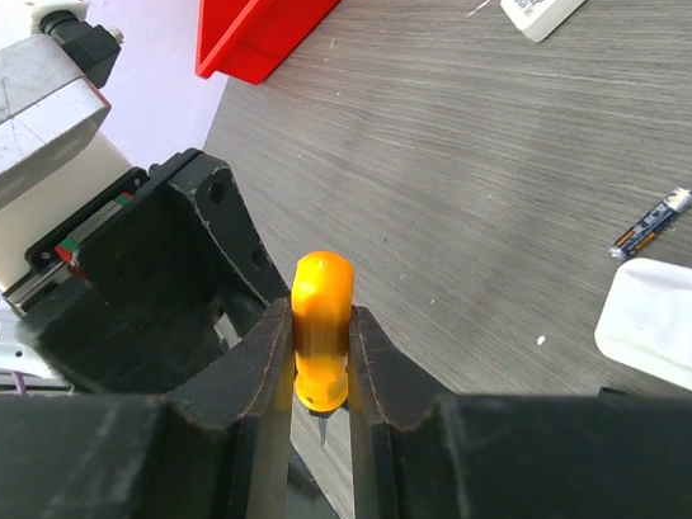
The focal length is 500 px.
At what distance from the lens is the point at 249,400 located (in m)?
0.07

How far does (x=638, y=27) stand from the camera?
26.4cm

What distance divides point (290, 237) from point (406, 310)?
0.17 m

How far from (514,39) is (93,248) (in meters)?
0.29

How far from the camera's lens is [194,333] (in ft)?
0.67

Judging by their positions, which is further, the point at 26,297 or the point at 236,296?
the point at 236,296

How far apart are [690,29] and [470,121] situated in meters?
0.13

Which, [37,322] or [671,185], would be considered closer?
[37,322]

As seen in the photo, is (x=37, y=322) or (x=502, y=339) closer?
(x=37, y=322)

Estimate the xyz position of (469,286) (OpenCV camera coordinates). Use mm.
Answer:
(77, 17, 314)

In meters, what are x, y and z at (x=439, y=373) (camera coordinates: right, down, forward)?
(0.059, 0.072, 0.319)

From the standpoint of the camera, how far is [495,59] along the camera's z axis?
33.4cm

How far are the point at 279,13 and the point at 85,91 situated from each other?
1.378ft

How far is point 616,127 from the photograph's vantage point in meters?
0.26

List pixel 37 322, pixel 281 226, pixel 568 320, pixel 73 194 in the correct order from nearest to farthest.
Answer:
pixel 37 322 < pixel 73 194 < pixel 568 320 < pixel 281 226

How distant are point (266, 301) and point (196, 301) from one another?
0.03 meters

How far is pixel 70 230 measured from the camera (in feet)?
0.52

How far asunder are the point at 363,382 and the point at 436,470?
0.159 ft

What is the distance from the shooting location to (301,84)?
0.53 m

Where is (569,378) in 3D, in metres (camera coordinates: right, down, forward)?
(0.114, 0.061, 0.257)

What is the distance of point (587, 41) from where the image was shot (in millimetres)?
285

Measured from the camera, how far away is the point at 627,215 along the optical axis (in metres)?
0.25

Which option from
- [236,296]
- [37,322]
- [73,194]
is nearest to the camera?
[37,322]
